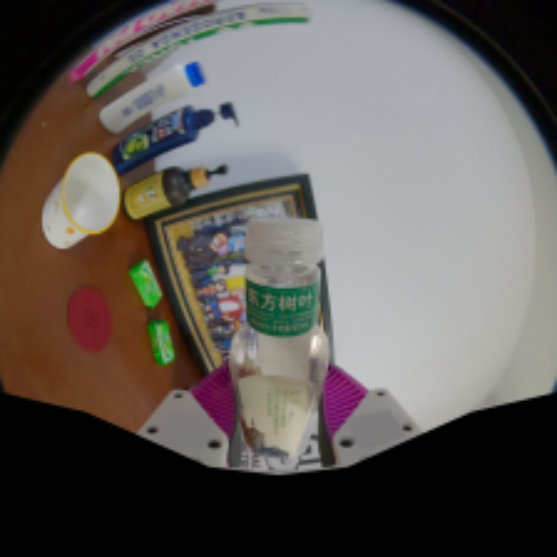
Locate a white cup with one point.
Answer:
[80, 200]

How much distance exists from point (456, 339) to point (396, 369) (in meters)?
0.294

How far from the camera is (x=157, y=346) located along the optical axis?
0.335m

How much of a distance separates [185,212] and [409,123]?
0.597 meters

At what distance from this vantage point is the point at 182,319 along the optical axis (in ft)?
1.445

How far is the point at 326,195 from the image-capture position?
45.6 cm

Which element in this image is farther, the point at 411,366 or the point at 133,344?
the point at 411,366

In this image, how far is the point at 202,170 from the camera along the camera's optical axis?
0.304 meters

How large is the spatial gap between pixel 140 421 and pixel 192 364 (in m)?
0.240

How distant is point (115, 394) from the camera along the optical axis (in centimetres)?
20.8

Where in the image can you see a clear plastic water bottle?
(282, 336)

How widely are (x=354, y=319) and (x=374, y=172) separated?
383mm

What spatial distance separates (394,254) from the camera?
1.644 feet

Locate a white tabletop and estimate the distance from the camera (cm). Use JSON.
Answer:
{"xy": [423, 175], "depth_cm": 42.8}

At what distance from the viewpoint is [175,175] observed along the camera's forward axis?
0.963 ft

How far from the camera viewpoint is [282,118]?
393mm

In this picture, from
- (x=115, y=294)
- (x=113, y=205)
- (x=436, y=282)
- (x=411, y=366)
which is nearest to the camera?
(x=113, y=205)

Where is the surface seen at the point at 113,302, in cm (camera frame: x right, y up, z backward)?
(-25.9, -3.9, -26.1)

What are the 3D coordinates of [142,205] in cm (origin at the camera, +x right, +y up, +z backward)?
(-23.0, 12.1, -29.7)

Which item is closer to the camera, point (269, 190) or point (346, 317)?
point (269, 190)
